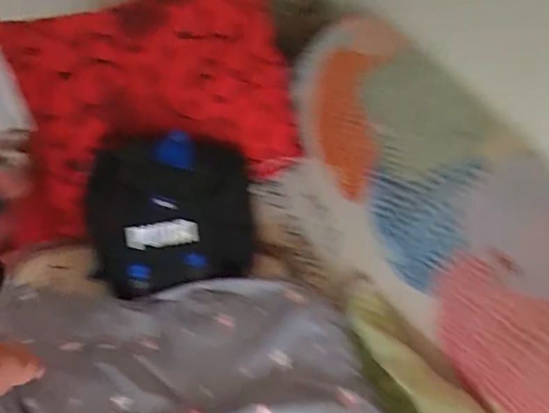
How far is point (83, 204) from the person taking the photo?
107.0cm

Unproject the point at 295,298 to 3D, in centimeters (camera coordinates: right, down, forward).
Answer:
(4.3, 18.3, 97.8)

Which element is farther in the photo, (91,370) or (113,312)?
(113,312)

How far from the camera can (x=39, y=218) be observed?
3.656 feet

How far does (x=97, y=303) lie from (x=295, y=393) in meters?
0.41

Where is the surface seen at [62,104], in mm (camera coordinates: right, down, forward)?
(-448, -214, 1032)

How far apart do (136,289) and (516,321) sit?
682 millimetres

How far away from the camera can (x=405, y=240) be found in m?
0.89

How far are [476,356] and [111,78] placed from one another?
86.2 centimetres

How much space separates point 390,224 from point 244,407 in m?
0.42

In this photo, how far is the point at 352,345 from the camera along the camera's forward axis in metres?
0.91

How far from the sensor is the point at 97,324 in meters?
0.88

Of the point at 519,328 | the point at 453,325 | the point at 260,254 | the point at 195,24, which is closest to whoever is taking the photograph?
the point at 519,328

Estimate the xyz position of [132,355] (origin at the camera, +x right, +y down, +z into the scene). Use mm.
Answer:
(-247, 259, 853)

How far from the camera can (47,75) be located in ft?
3.37

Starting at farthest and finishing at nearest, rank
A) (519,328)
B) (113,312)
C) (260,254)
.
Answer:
1. (260,254)
2. (113,312)
3. (519,328)

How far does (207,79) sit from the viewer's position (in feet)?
3.55

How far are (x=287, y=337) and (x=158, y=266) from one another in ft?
0.97

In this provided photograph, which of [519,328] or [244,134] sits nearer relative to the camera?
[519,328]

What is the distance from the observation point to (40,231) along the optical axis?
3.649 ft

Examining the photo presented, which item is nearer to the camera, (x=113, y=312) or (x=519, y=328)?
(x=519, y=328)

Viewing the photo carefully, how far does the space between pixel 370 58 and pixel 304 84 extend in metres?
0.19

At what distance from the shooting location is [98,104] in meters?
1.01
